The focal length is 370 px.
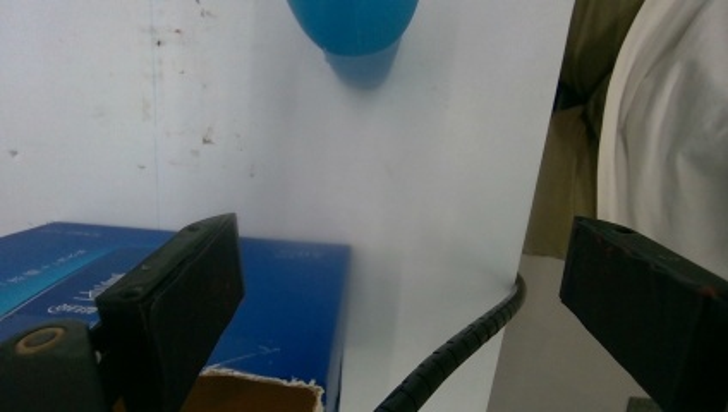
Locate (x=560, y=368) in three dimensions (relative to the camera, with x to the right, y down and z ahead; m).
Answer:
(0.584, 0.480, 1.101)

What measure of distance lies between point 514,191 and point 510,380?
1.036 meters

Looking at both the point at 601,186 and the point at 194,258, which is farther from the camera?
the point at 601,186

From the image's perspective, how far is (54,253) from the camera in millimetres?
238

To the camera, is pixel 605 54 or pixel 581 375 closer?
pixel 605 54

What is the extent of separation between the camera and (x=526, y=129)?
0.279 meters

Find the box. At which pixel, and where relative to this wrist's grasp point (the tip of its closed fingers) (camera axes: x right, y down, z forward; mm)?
[284,292], offset (-56, 42, 103)

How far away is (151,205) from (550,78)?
322 mm

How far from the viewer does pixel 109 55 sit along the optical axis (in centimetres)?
27.4

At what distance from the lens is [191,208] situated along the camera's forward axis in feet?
0.981

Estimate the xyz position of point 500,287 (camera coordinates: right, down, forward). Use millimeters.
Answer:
(111, 66, 304)

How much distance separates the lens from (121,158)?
291mm

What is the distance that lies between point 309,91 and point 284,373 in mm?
199

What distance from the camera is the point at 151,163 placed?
11.48 inches

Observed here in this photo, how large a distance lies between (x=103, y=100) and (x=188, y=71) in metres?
0.070

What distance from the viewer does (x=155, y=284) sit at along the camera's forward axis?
0.064 metres

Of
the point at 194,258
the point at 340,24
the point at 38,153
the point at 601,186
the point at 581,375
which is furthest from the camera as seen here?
the point at 581,375

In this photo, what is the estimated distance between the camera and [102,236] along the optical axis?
27.7cm
